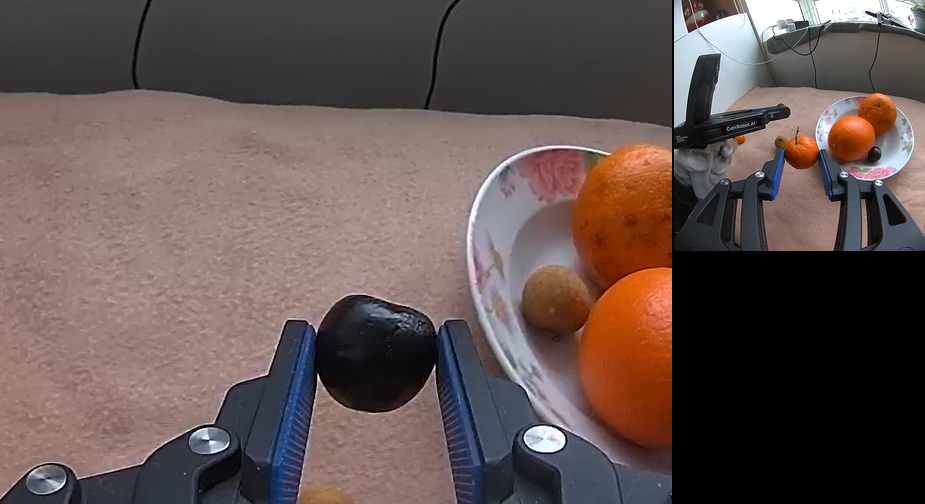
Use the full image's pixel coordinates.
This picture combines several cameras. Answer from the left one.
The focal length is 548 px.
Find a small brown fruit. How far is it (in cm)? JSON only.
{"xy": [557, 301], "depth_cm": 20.4}
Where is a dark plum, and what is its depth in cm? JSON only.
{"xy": [376, 352], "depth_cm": 11.1}
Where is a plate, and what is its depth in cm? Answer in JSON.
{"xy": [499, 228], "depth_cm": 22.5}
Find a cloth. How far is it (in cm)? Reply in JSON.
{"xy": [32, 281], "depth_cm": 17.5}
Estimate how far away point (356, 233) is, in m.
0.236
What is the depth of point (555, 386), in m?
0.186
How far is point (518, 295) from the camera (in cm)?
21.7
